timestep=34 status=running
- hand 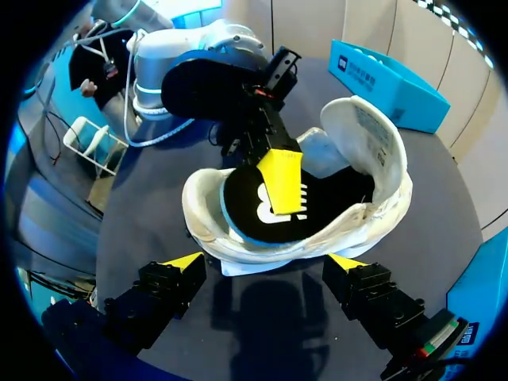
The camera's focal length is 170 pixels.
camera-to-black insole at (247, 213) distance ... 4 inches.
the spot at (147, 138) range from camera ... 12 inches.
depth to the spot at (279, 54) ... 4 inches.
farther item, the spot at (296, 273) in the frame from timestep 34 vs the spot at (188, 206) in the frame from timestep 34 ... The spot at (296, 273) in the frame from timestep 34.
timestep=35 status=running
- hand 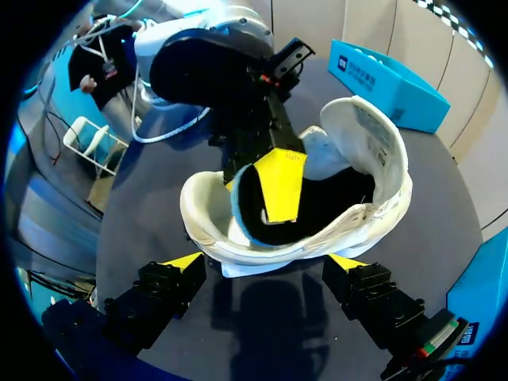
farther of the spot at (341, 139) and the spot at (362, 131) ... The spot at (341, 139).
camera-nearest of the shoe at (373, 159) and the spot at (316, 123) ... The shoe at (373, 159).
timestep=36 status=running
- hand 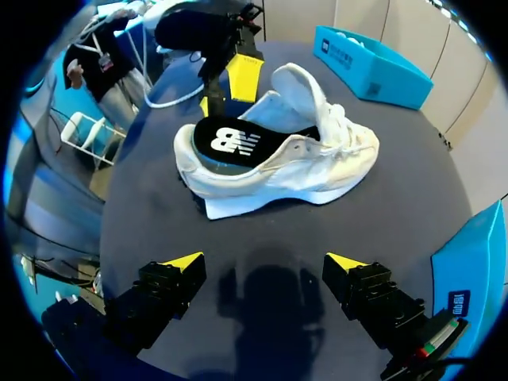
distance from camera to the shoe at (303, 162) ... 6 inches.
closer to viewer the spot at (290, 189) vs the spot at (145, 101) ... The spot at (290, 189).
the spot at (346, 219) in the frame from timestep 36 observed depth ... 9 inches.
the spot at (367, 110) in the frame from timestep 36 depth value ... 13 inches.
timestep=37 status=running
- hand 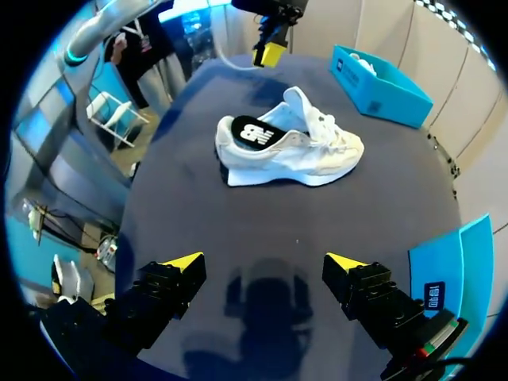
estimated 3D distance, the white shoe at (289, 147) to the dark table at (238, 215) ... 6 inches.
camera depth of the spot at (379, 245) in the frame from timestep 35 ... 7 inches.
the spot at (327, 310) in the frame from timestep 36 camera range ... 7 inches.
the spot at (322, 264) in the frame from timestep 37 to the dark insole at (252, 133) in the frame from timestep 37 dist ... 9 inches.
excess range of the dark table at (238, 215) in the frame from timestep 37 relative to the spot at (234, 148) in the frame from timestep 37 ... 2 inches.
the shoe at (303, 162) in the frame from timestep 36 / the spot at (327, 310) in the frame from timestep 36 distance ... 7 inches.
